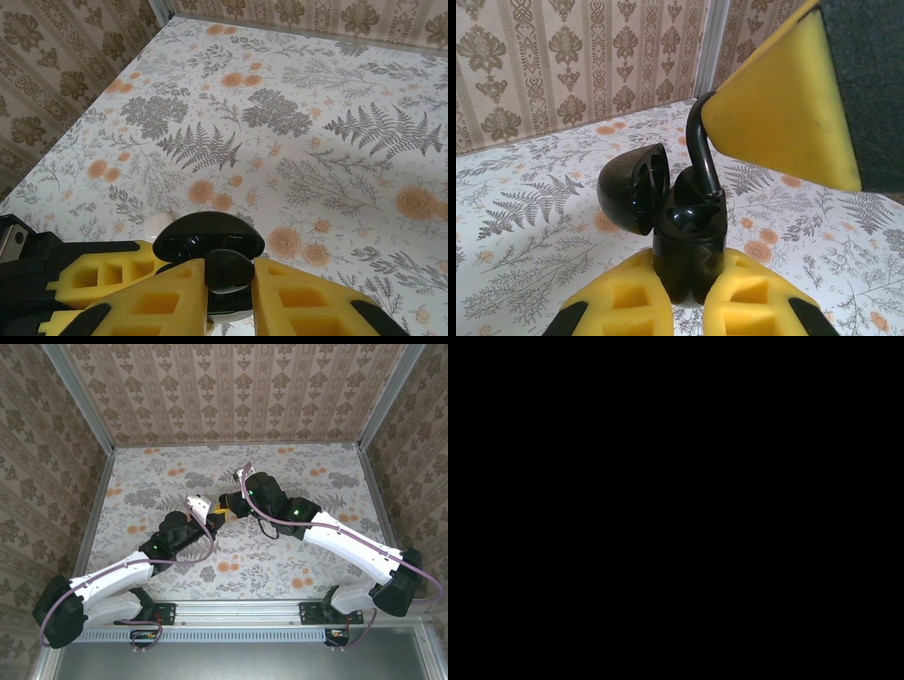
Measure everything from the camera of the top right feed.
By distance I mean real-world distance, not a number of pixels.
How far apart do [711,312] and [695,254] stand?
0.014m

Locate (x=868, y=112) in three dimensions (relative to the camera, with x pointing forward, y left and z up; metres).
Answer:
(0.048, -0.033, 0.010)

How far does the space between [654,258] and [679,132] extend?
1.928 ft

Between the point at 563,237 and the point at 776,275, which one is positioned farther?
the point at 563,237

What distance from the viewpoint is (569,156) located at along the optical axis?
0.507 metres

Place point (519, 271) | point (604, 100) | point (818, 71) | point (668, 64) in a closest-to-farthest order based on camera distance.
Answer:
point (818, 71) < point (519, 271) < point (604, 100) < point (668, 64)

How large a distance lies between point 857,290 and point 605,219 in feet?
1.197

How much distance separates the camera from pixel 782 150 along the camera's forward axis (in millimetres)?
60

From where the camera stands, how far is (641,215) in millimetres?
71

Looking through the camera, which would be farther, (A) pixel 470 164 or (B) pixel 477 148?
(B) pixel 477 148

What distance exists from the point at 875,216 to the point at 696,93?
595 millimetres

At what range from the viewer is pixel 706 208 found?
3.13 inches

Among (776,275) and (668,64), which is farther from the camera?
(668,64)

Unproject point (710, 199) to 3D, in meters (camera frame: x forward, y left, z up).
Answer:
(0.081, -0.008, -0.009)

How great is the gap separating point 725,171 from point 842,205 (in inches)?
9.11

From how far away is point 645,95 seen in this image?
29.45 inches

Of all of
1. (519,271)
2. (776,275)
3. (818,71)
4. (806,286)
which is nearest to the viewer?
(818,71)

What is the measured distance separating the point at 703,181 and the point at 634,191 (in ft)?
0.073

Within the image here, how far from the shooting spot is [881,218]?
1.644 ft

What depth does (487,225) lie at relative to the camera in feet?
1.183

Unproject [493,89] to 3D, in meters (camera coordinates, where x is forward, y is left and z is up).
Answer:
(0.483, 0.339, 0.140)

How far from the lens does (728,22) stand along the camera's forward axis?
2.471ft

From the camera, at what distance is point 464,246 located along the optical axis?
332 mm
